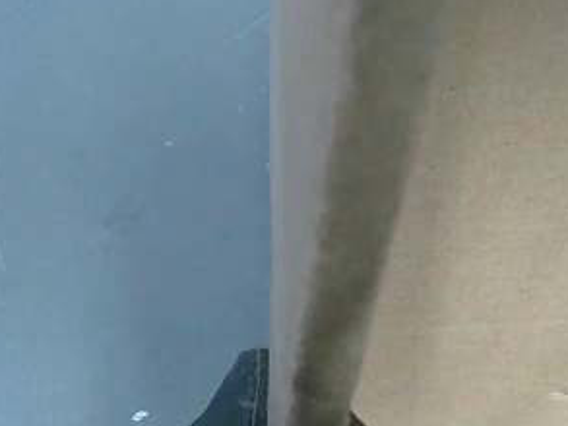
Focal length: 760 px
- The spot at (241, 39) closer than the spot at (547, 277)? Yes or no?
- No.
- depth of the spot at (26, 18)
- About 23.2 cm.
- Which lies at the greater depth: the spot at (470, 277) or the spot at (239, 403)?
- The spot at (470, 277).
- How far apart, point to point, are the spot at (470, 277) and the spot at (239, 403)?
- About 5.7 cm.
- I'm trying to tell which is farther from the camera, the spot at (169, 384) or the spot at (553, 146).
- The spot at (169, 384).
